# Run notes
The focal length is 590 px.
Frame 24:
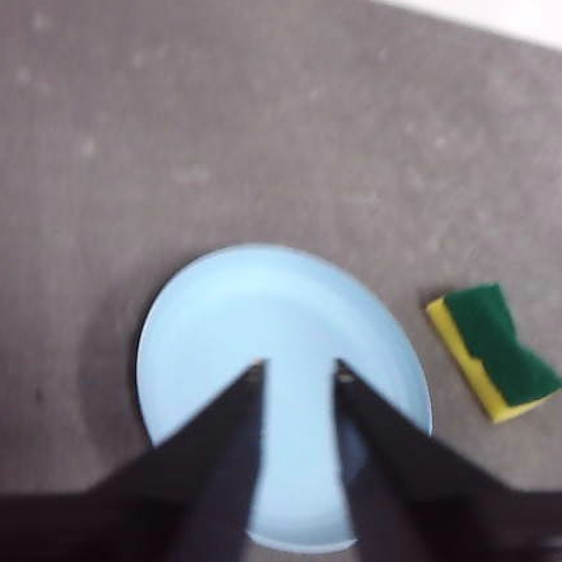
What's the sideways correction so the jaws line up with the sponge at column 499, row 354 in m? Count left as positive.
-0.161
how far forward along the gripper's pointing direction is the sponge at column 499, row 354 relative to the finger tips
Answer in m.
0.308
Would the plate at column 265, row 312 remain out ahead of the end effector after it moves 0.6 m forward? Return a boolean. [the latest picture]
false
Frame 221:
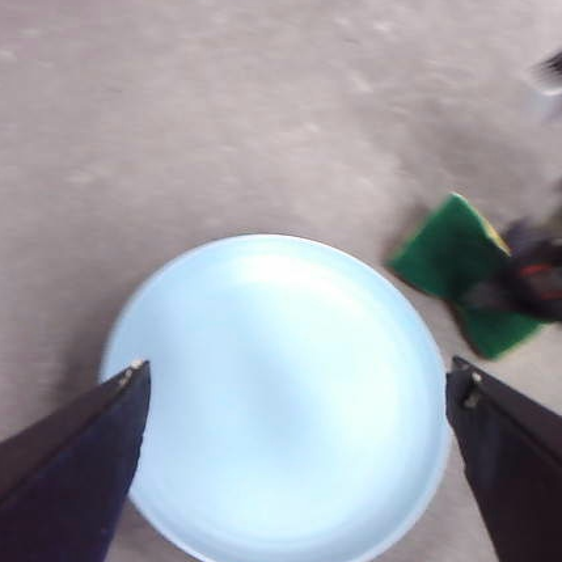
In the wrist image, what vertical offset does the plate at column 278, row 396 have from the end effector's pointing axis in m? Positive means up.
-0.136
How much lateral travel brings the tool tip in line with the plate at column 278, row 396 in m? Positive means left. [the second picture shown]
0.013
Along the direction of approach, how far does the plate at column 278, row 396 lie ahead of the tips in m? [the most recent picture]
0.199
